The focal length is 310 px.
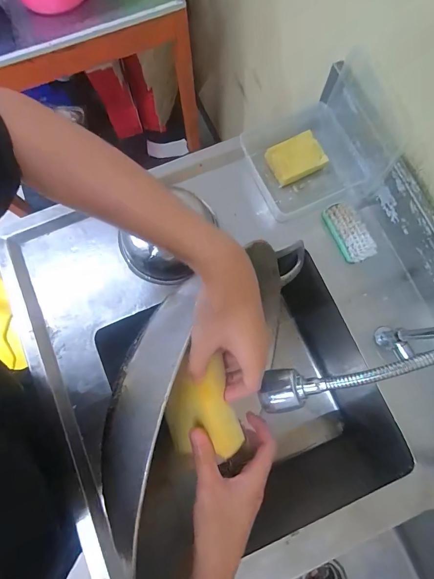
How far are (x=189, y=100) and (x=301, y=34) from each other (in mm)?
587

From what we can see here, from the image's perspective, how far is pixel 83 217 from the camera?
0.631 meters

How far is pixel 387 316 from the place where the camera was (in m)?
0.595

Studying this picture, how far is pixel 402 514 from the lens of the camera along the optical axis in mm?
528

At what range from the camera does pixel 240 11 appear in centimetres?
121.4

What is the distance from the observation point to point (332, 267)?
62.8 cm

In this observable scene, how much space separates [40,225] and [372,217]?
0.675 metres

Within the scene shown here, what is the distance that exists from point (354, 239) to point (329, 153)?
0.684 feet

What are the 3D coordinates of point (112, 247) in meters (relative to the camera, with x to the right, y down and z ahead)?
(-0.213, -0.085, 0.630)

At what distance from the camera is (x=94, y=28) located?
0.747 m

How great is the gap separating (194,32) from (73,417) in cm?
154.8

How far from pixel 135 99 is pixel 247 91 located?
0.559m

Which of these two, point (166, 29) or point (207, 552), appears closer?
point (207, 552)

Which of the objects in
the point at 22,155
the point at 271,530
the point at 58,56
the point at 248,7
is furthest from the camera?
the point at 248,7

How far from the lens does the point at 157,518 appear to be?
51.5 centimetres

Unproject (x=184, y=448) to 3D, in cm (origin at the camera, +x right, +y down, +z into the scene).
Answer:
(-3.6, 17.9, 35.0)

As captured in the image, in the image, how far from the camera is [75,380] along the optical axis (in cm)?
57.8

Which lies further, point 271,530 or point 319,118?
point 319,118

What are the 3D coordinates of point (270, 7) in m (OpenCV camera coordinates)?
(0.205, -1.080, 1.188)

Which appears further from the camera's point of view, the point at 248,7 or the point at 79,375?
the point at 248,7

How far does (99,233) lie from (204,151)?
277mm

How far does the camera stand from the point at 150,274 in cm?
60.3

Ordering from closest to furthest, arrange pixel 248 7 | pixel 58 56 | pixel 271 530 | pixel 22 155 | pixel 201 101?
pixel 22 155 < pixel 271 530 < pixel 58 56 < pixel 248 7 < pixel 201 101
